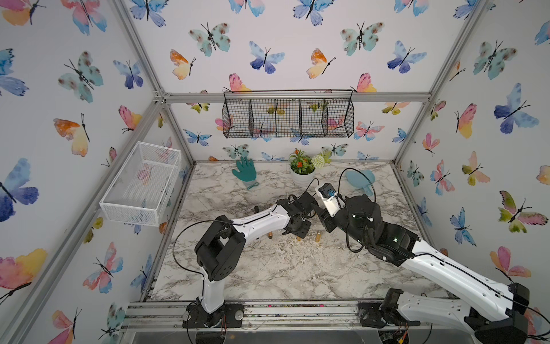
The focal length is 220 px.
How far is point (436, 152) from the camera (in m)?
0.964
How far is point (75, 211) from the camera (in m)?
0.568
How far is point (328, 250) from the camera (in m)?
0.908
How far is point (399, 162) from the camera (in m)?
1.246
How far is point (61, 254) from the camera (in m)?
0.495
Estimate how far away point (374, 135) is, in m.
1.144
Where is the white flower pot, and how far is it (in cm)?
(303, 180), 107.4 cm
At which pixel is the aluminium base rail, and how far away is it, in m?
(139, 316), 0.763 m
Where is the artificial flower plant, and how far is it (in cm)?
(300, 163), 100.0 cm
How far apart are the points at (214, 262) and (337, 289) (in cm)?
53.4
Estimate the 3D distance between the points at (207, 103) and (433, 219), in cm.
118.6
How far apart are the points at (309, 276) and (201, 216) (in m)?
0.553
